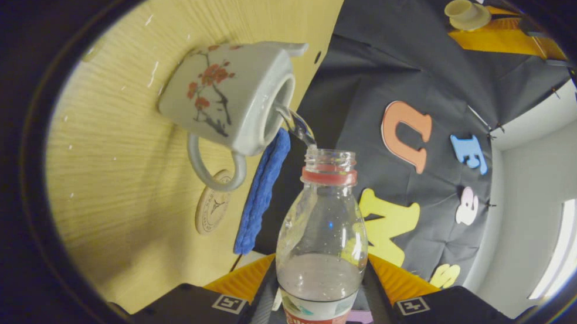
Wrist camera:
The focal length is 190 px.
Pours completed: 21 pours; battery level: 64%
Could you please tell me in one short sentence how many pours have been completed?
21 pours have been completed.
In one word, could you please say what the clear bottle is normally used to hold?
Liquid
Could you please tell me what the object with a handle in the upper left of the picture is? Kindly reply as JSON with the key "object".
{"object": "teapot"}
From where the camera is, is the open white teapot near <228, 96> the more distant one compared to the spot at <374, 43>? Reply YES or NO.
NO
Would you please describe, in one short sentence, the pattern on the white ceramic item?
It has red blossoms on dark branches.
